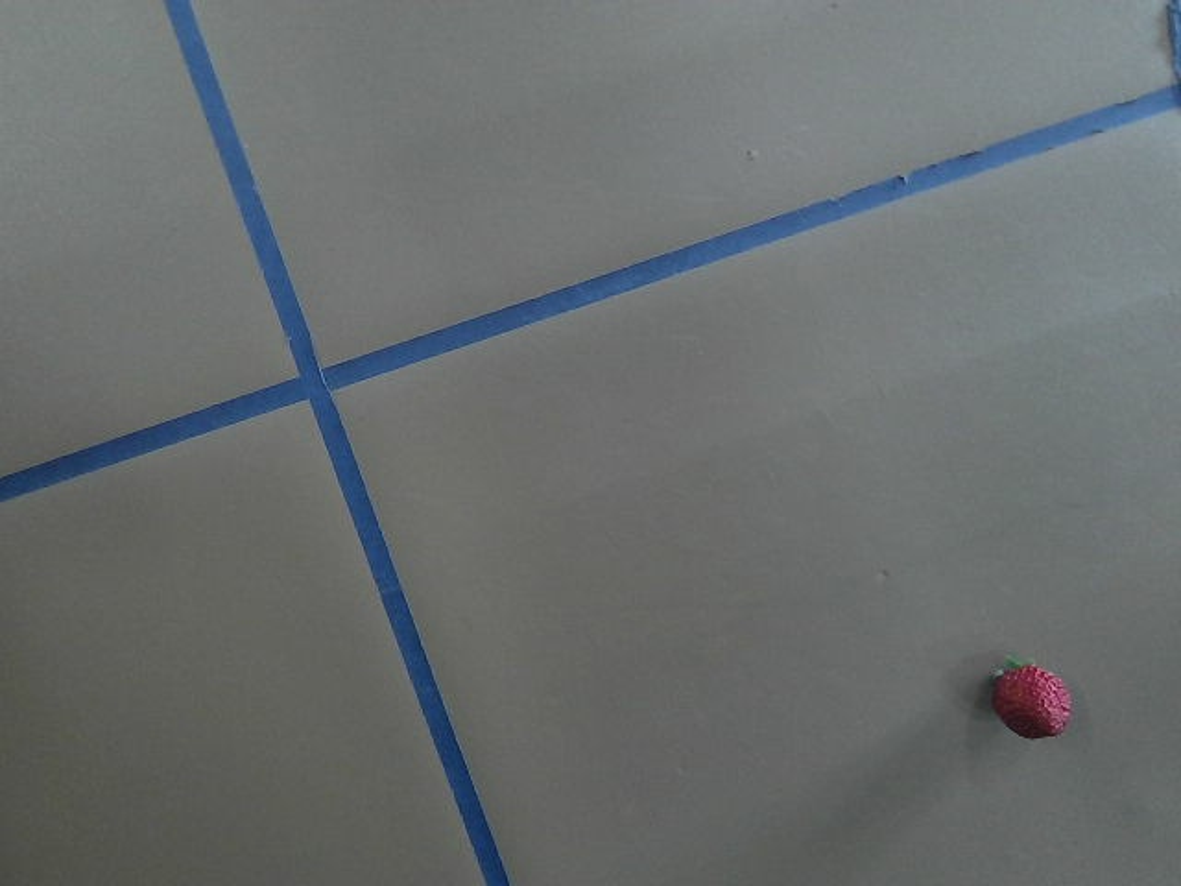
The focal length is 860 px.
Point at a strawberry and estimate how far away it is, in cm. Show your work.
Position in the image: (1030, 696)
Endpoints: (1015, 732), (1046, 671)
Size in the image = sqrt((1046 - 1015)**2 + (732 - 671)**2) = 68 px
True size ~ 2.9 cm
Depth = focal length * true size / size in the image = 860 * 2.9 / 68 = 36.7 cm
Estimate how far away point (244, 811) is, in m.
0.369
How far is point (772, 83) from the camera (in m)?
0.364
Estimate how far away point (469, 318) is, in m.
0.363
